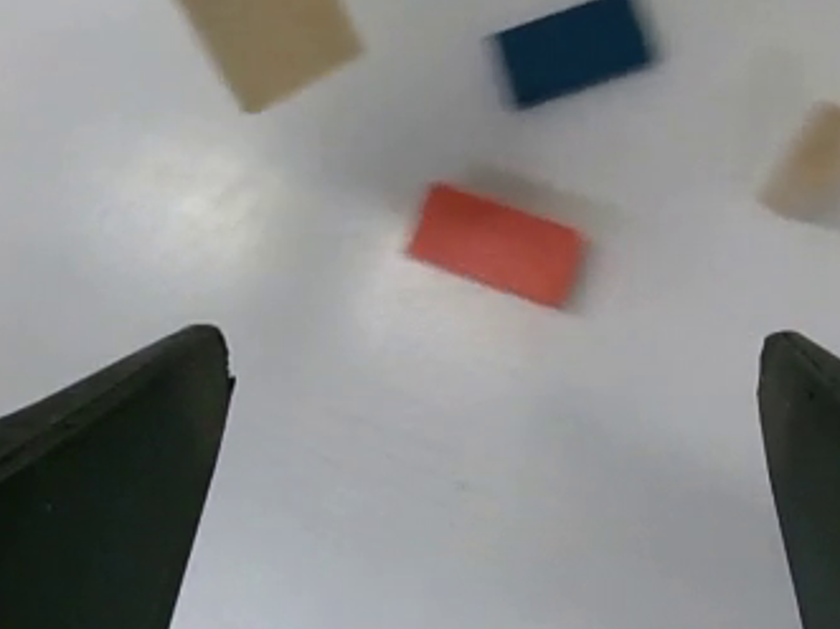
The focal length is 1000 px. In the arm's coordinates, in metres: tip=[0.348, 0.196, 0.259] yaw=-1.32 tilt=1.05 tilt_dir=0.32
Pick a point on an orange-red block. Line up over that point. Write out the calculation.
Orange-red block: pixel (480, 239)
Going straight down, the gripper lands at: (589, 383)
Offset right in the picture ~ -0.038 m
Offset up in the picture ~ 0.051 m
Picture right, in the arm's axes = (cos(yaw), sin(yaw)) = (cos(-1.32), sin(-1.32)) = (0.248, -0.969)
Picture up, in the arm's axes = (-sin(yaw), cos(yaw)) = (0.969, 0.248)
Move = offset right * picture right + offset up * picture up = -0.038 * (0.248, -0.969) + 0.051 * (0.969, 0.248) = (0.040, 0.049) m
New position = tip + move = (0.348, 0.196) + (0.040, 0.049) = (0.388, 0.245) m
Length of the move = sqrt(0.040**2 + 0.049**2) = 0.063 m
Lined up already (within 0.02 m)? 0.063 >= 0.02, so no
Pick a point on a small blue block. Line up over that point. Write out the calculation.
Small blue block: pixel (574, 49)
Going straight down, the gripper lands at: (589, 383)
Offset right in the picture ~ -0.004 m
Offset up in the picture ~ 0.127 m
Picture right, in the arm's axes = (cos(yaw), sin(yaw)) = (cos(-1.32), sin(-1.32)) = (0.248, -0.969)
Picture up, in the arm's axes = (-sin(yaw), cos(yaw)) = (0.969, 0.248)
Move = offset right * picture right + offset up * picture up = -0.004 * (0.248, -0.969) + 0.127 * (0.969, 0.248) = (0.122, 0.035) m
New position = tip + move = (0.348, 0.196) + (0.122, 0.035) = (0.470, 0.231) m
Length of the move = sqrt(0.122**2 + 0.035**2) = 0.127 m
Lined up already (within 0.02 m)? 0.127 >= 0.02, so no
